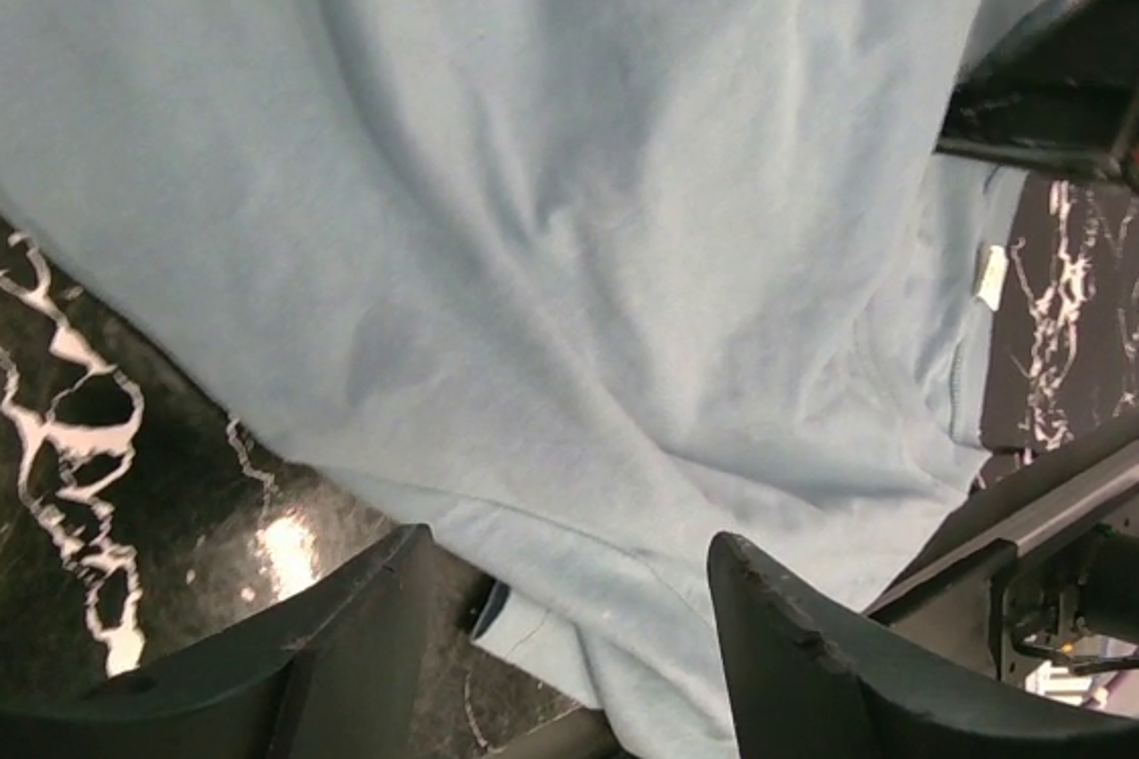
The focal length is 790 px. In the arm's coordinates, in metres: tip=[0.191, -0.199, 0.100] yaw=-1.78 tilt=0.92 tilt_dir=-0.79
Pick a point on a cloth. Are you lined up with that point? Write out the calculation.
Cloth: at (575, 252)
Spot straight below the gripper: (392, 480)
Error right in the image ≈ 0.062 m
Error up in the image ≈ 0.065 m
Image right, in the arm's axes = (cos(yaw), sin(yaw)) = (cos(-1.78), sin(-1.78)) = (-0.208, -0.978)
Image up, in the arm's axes = (-sin(yaw), cos(yaw)) = (0.978, -0.208)
Move = error right × image right + error up × image up = 0.062 × (-0.208, -0.978) + 0.065 × (0.978, -0.208) = (0.051, -0.074) m
New position = tip + move = (0.191, -0.199) + (0.051, -0.074) = (0.242, -0.273) m
Distance to move = √(0.051² + (-0.074)²) = 0.090 m
Lined up (within 0.02 m)? 0.090 ≥ 0.02, so no
